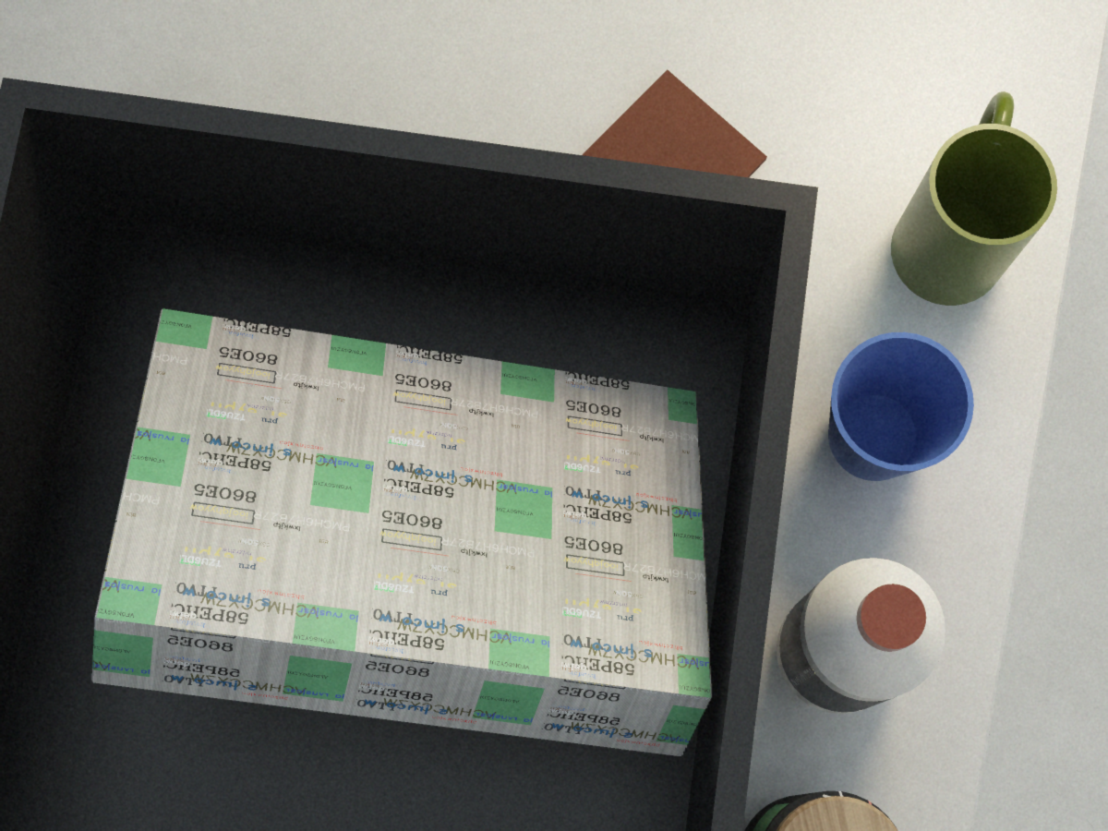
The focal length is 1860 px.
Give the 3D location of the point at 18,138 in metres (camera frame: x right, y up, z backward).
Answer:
(-0.259, 0.134, -0.900)

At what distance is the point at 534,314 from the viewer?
1.054 meters

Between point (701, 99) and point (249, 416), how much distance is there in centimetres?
33.9

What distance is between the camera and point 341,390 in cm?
94.5

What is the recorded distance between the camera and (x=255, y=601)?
33.47 inches

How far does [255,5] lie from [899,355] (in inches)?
16.99

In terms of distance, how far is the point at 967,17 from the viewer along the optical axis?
3.597 ft

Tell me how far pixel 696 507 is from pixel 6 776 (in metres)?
0.398

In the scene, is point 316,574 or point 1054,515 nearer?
point 316,574

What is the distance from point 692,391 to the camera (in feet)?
3.426

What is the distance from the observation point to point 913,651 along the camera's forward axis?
87.5cm

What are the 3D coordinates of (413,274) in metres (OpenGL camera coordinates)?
(-0.080, 0.080, -1.059)

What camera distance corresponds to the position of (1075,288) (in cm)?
172.3

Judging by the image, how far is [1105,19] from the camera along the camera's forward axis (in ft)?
3.595

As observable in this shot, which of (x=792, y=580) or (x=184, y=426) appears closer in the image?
(x=184, y=426)

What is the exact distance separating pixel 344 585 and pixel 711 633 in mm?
231

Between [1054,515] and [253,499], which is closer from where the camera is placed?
[253,499]
